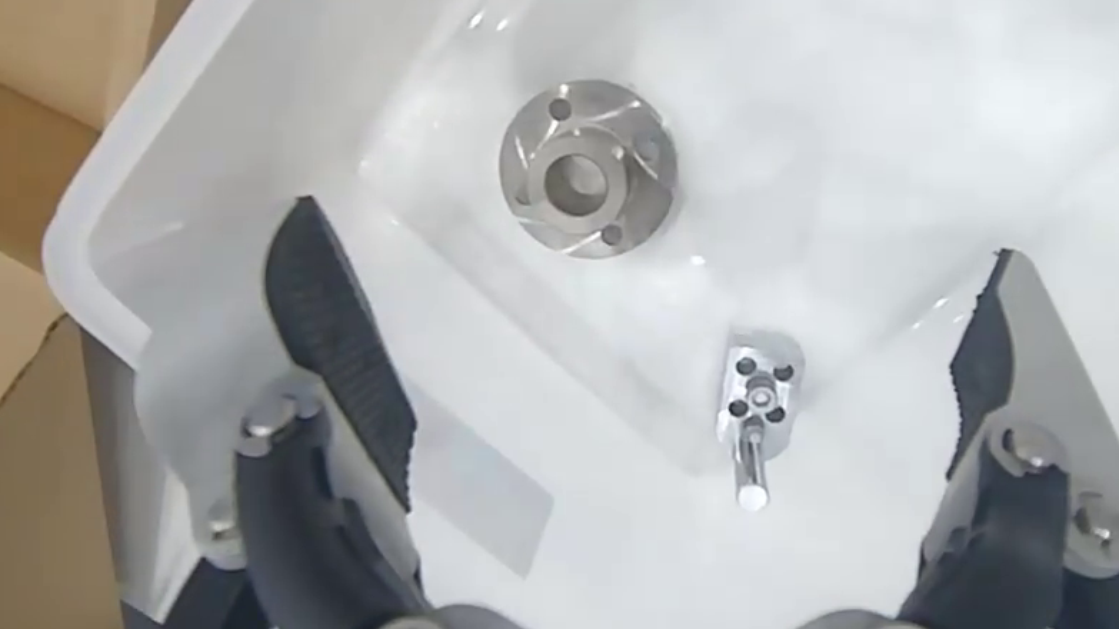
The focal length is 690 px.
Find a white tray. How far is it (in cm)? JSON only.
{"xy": [193, 40], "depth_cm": 12.2}
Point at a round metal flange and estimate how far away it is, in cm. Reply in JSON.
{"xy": [585, 169], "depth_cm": 20.6}
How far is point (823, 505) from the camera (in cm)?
24.0
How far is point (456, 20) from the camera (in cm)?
20.5
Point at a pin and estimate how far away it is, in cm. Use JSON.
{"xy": [756, 413], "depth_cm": 23.2}
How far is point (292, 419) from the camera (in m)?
0.09
